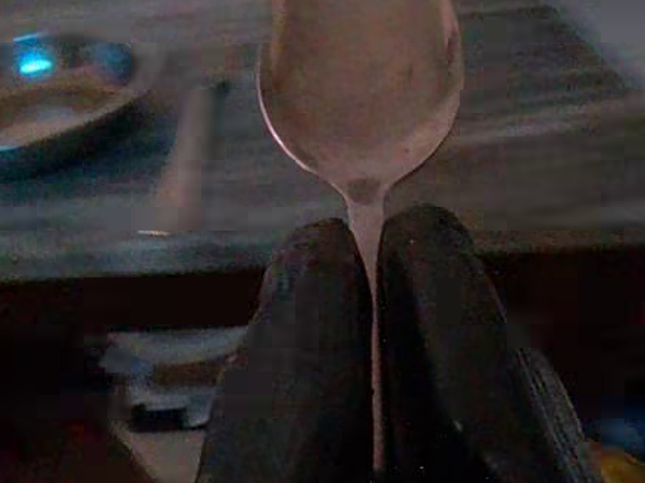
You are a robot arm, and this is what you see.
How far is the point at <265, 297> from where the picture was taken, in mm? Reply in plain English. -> The point at <265, 297> appears at a camera distance of 77 mm.
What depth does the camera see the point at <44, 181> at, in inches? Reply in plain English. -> The range from the camera to the point at <44, 181> is 10.4 in.
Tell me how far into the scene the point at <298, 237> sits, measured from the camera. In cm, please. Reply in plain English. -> From the lens, the point at <298, 237> is about 9.1 cm away.
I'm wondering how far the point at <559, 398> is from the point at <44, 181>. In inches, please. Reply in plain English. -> The real-world distance between the point at <44, 181> and the point at <559, 398> is approximately 10.0 in.
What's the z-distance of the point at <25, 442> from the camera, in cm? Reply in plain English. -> The point at <25, 442> has a depth from the camera of 93.4 cm.
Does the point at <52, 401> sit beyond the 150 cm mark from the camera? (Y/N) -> N
